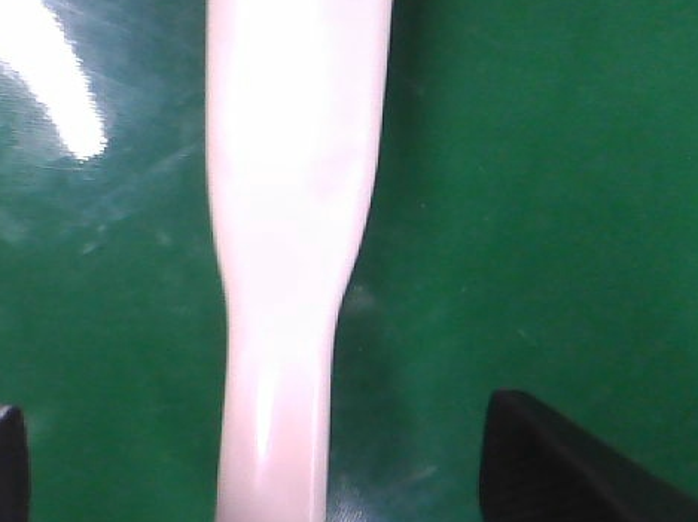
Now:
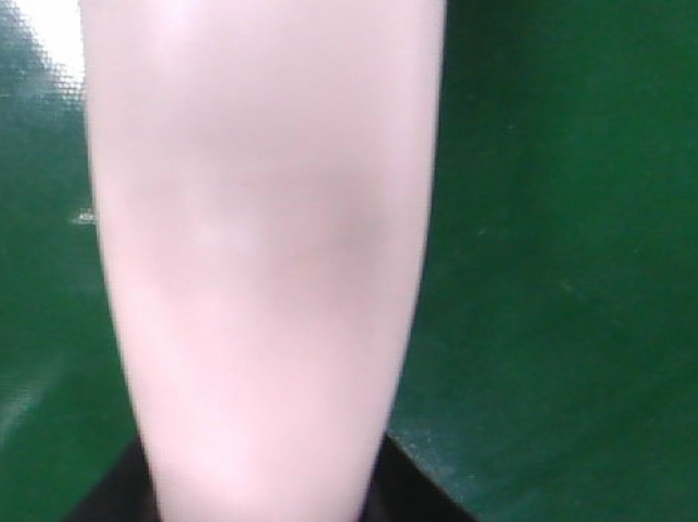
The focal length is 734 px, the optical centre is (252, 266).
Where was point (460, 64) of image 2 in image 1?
[449, 172]
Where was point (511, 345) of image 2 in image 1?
[479, 374]
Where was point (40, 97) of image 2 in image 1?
[156, 174]
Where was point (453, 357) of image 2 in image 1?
[436, 381]
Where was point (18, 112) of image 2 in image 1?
[139, 183]
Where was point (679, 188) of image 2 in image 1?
[597, 267]
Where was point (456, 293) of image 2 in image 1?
[440, 333]
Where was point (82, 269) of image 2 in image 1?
[170, 299]
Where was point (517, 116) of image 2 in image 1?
[486, 210]
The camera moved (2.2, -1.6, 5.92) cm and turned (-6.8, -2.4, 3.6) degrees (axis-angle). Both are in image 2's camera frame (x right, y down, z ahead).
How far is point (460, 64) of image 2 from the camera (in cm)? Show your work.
Same point in image 1: (449, 172)
Lens distortion: small
Corrected for the turn = (449, 172) rotated by (6.8, 2.4, -3.6) degrees = (478, 66)
Shift in x = 478 - 460 = 18 px
Pixels from centre = 478 - 252 = 226 px
Depth = (focal length * move right - pixels from centre * move ahead) / shift = (734 * 2.2 - 226 * 5.92) / 18 = (1614.8 - 1337.92) / 18 = 276.88 / 18 = 15.4 cm
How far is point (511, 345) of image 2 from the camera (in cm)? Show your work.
Same point in image 1: (479, 374)
Lens distortion: small
Corrected for the turn = (479, 374) rotated by (6.8, 2.4, -3.6) degrees = (515, 272)
Shift in y = 272 - 345 = -73 px
Pixels from centre = 272 - 266 = 6 px
Depth = (focal length * move down - pixels from centre * move ahead) / shift = (734 * (-1.6) - 6 * 5.92) / (-73) = (-1174.4 - 35.52) / (-73) = -1209.92 / (-73) = 16.6 cm
